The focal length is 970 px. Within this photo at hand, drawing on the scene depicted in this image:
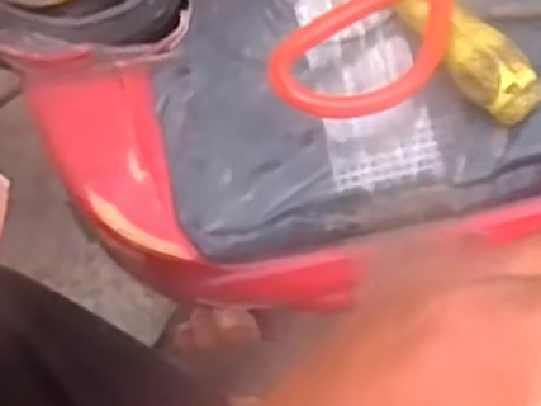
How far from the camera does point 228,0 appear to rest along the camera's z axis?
18.09 inches

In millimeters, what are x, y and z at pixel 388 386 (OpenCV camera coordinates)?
(23, 35, 187)

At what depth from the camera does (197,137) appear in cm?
45.0

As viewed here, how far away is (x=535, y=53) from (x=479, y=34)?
3.1cm

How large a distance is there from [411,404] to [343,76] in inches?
11.35

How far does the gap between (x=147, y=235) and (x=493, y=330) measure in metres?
0.276

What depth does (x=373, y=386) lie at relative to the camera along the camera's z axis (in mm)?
189

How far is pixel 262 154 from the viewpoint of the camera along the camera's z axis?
0.446m

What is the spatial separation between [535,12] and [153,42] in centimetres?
17.6

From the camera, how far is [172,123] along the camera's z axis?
1.485 ft

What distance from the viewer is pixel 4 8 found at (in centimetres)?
42.5

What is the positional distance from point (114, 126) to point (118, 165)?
1.8 centimetres

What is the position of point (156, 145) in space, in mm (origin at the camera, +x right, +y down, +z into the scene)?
(-51, -26, 447)

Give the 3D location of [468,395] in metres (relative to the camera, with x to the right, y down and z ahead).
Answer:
(0.037, 0.036, 0.179)

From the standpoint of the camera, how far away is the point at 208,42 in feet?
1.494

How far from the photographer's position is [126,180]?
44.1 centimetres

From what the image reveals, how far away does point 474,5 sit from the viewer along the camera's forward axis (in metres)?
0.437
